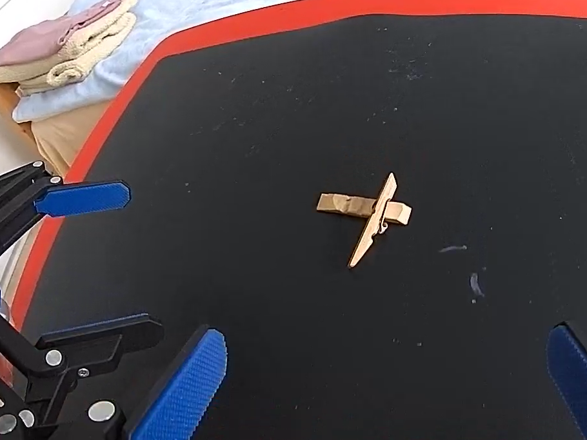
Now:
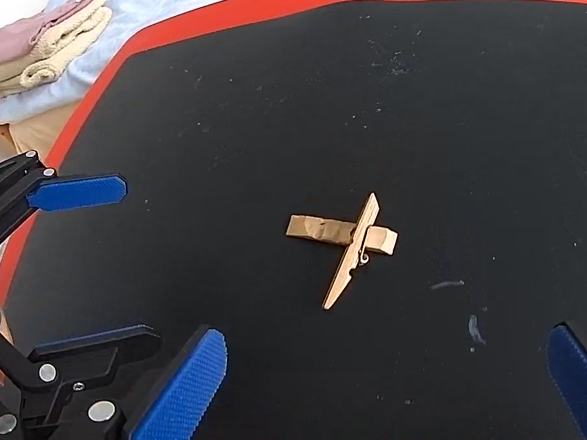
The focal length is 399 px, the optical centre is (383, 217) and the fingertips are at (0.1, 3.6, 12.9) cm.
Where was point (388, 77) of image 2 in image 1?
[403, 82]
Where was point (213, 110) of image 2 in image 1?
[247, 107]
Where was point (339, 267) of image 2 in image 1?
[362, 235]
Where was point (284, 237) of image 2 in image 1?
[314, 212]
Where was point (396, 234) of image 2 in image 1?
[410, 208]
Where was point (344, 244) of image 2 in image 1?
[367, 216]
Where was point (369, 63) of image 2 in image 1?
[386, 70]
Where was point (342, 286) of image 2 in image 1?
[365, 249]
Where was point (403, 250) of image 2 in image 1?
[416, 220]
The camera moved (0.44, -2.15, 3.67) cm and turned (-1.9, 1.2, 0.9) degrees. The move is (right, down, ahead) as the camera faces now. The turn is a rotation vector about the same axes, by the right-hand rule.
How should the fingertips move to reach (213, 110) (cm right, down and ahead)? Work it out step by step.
Match in image 1: (247, 107)
Lens distortion: too large to triangulate
Depth by eye ≈ 28.2 cm
Right of the camera ≈ -13.2 cm
Down from the camera ≈ -8.3 cm
From the fingertips = (right, down, depth) - fingertips = (-13.2, -8.3, 28.2) - (0.1, 3.6, 12.9) = (-13.3, -11.9, 15.3) cm
Between the fingers? no
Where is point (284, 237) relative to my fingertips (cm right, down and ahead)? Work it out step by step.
Match in image 1: (314, 212)
Lens distortion: small
Without the rotation = (314, 212) rotated by (1.9, -1.2, -0.9) degrees = (305, 200)
Shift in y = 200 - 237 = -37 px
Pixels from centre = 200 - 217 = -17 px
Depth = (focal length · move down - pixels from centre · move ahead) / shift = (399 · (-2.15) - (-17) · 3.67) / (-37) = (-857.85 - (-62.39)) / (-37) = -795.46 / (-37) = 21.5 cm
Right of the camera = (x - centre x) · depth / focal length = (284 - 383) · 21.5 / 399 = -5.3 cm
Down from the camera = (y - centre y) · depth / focal length = (237 - 217) · 21.5 / 399 = 1.1 cm
From the fingertips = (right, down, depth) - fingertips = (-5.3, 1.1, 21.5) - (0.1, 3.6, 12.9) = (-5.4, -2.5, 8.6) cm
Between the fingers? no
